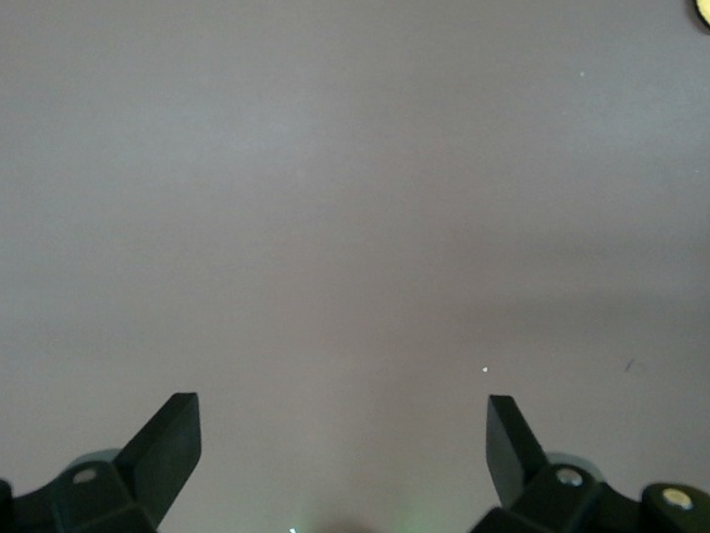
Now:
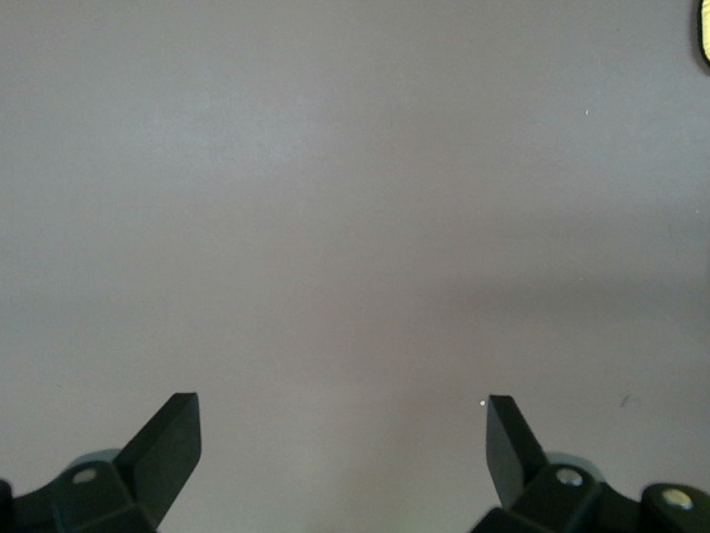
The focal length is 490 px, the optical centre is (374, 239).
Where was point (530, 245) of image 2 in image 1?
[529, 208]
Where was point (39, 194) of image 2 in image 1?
[47, 170]
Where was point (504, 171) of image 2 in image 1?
[501, 135]
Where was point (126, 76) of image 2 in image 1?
[129, 51]
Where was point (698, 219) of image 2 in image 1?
[697, 179]
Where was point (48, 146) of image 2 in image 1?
[55, 123]
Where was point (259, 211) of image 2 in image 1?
[261, 180]
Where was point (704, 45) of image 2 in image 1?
[698, 3]
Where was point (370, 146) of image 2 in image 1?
[368, 114]
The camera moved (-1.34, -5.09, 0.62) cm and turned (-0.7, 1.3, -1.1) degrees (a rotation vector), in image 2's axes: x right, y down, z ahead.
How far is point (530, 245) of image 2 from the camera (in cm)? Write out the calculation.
In image 1: (529, 208)
Lens distortion: small
Corrected for the turn = (529, 208) rotated by (0.7, -1.3, 1.1) degrees = (518, 205)
Disparity in y = 205 - 245 = -40 px
Pixels from centre = 205 - 239 = -34 px
Depth = (focal length * move down - pixels from centre * move ahead) / disparity = (490 * (-5.09) - (-34) * 0.62) / (-40) = (-2494.1 - (-21.08)) / (-40) = -2473.02 / (-40) = 61.8 cm
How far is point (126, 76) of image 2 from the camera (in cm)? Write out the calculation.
In image 1: (129, 51)
Lens distortion: small
Corrected for the turn = (129, 51) rotated by (0.7, -1.3, 1.1) degrees = (117, 37)
Disparity in y = 37 - 76 = -39 px
Pixels from centre = 37 - 239 = -202 px
Depth = (focal length * move down - pixels from centre * move ahead) / disparity = (490 * (-5.09) - (-202) * 0.62) / (-39) = (-2494.1 - (-125.24)) / (-39) = -2368.86 / (-39) = 60.7 cm
